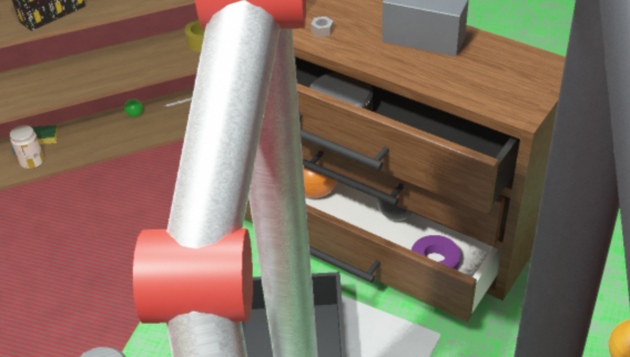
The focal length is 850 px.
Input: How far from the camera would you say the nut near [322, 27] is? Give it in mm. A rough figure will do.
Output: 1100mm
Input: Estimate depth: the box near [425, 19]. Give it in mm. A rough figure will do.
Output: 1047mm
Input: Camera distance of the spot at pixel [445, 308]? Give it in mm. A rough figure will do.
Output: 1124mm
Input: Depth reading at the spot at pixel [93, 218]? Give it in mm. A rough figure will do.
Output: 2438mm
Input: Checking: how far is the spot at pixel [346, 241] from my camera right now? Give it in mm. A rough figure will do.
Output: 1160mm
